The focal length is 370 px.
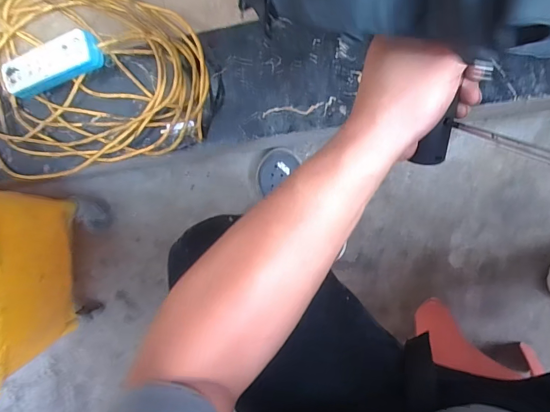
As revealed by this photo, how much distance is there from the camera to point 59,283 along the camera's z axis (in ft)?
2.73

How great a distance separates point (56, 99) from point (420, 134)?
2.627 feet

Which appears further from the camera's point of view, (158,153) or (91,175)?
(91,175)

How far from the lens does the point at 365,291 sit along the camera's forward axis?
81.3 centimetres

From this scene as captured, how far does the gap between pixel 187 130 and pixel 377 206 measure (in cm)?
40.5

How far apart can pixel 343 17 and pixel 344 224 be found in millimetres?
128

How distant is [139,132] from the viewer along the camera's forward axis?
2.549ft

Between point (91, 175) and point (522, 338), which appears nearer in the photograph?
point (522, 338)

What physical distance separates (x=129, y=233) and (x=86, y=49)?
44.6 centimetres

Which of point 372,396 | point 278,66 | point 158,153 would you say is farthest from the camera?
point 158,153

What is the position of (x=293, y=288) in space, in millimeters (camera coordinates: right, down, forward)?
(15, 59, 264)

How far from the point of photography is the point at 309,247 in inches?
9.98

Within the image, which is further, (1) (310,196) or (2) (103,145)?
(2) (103,145)

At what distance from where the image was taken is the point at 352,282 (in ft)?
2.67

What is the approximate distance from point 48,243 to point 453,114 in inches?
30.57

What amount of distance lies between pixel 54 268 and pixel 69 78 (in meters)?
0.37

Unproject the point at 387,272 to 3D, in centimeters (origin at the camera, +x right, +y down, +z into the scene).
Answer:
(25.7, 15.1, 79.8)

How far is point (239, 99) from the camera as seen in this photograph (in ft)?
2.36

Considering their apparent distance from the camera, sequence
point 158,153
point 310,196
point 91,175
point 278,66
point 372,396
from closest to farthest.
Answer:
1. point 310,196
2. point 372,396
3. point 278,66
4. point 158,153
5. point 91,175

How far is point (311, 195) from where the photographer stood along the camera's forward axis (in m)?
0.25

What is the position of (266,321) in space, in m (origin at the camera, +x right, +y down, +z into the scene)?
(-0.004, 0.083, 0.266)

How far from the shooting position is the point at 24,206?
73.1 cm

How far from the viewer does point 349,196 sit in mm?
245
